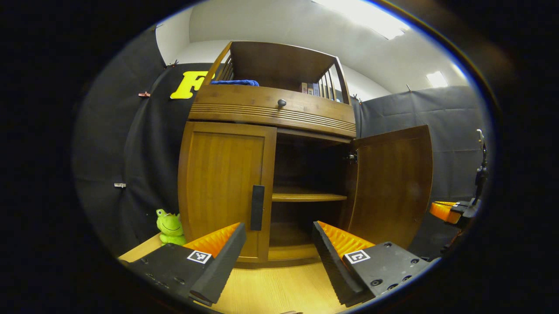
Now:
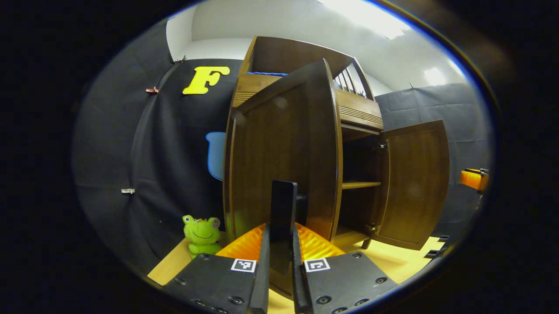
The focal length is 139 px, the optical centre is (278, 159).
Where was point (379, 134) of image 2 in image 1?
[350, 142]
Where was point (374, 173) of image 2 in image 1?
[344, 185]
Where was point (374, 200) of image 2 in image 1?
[340, 216]
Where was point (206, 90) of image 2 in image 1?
[191, 94]
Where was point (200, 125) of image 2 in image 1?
[183, 128]
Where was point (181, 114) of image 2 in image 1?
[168, 118]
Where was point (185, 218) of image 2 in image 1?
[158, 211]
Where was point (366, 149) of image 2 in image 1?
[336, 158]
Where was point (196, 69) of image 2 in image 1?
[185, 73]
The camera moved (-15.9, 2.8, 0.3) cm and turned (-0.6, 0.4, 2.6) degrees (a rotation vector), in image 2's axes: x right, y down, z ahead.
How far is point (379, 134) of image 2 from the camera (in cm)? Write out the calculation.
Same point in image 1: (350, 142)
Lens distortion: too large to triangulate
Estimated depth ≈ 45.2 cm
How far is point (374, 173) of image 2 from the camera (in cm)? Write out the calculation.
Same point in image 1: (344, 185)
Lens distortion: too large to triangulate
Estimated depth ≈ 47.8 cm
